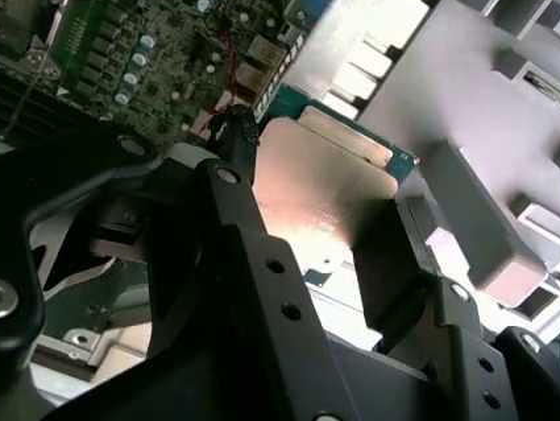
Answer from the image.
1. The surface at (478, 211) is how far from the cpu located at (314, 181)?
Best guess: 18.3 centimetres.
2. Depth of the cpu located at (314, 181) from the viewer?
It's 15.1 centimetres away.
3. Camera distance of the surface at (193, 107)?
The camera is 34.0 centimetres from the surface at (193, 107).
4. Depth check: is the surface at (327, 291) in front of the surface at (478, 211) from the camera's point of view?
No.
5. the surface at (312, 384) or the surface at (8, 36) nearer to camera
That would be the surface at (312, 384).
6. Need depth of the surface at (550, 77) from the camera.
Close to 32.4 centimetres.
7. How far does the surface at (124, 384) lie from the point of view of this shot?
Looks like 6.8 centimetres.
